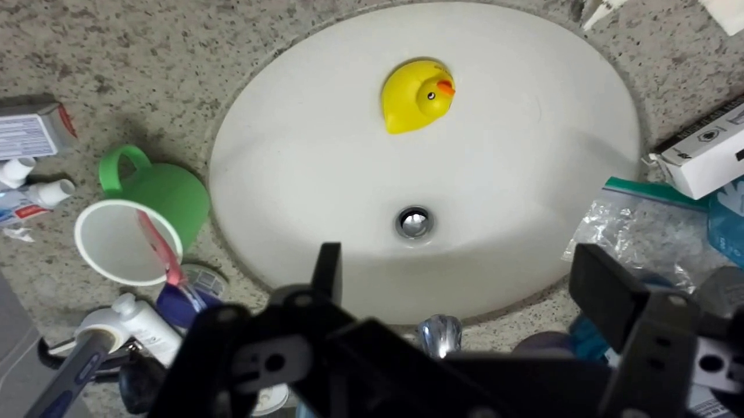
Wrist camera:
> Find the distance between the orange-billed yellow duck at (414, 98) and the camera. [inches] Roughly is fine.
15 in
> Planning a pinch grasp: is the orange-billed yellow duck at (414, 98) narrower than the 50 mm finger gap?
no
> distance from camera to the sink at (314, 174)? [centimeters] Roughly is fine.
42 cm
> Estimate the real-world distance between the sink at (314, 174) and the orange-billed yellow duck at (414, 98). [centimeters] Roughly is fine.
12 cm
